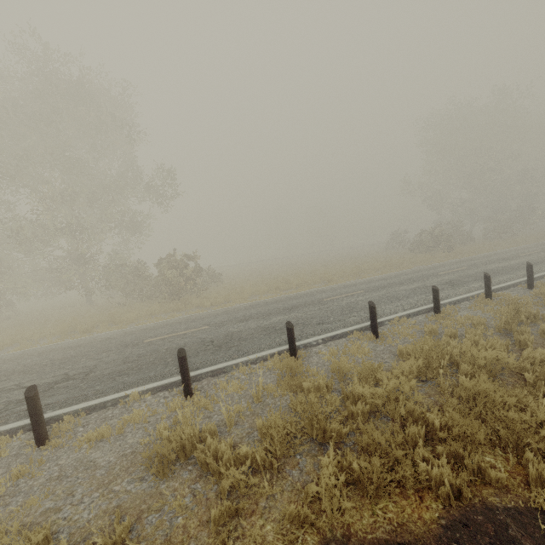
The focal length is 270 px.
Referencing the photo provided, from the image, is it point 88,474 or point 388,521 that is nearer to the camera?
point 388,521

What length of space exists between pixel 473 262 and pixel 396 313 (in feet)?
38.9

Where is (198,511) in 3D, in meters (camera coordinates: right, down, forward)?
(-0.88, 2.86, 3.26)

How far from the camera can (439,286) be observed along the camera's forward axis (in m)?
12.0

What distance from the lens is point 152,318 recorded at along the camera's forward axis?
14734 millimetres

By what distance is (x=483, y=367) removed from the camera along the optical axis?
5086 millimetres

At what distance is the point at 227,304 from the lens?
1544 cm

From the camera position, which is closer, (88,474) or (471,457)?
(471,457)

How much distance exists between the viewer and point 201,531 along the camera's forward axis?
3.06 metres

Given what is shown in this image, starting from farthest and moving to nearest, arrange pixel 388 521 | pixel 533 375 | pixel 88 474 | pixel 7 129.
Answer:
pixel 7 129 > pixel 533 375 > pixel 88 474 > pixel 388 521

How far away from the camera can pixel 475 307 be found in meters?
9.20

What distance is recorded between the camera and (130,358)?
8.06 metres

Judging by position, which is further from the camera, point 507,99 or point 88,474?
point 507,99

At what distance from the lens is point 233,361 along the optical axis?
7.05 metres

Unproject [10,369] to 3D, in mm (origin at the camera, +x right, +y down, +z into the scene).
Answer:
(-8175, 3018, 8508)

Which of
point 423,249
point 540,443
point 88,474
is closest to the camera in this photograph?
point 540,443

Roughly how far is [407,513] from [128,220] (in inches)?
964

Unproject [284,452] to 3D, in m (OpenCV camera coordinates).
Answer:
(0.17, 2.54, 3.85)

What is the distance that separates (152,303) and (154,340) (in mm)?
10648

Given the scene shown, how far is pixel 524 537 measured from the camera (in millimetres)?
2684

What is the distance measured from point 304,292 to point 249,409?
418 inches
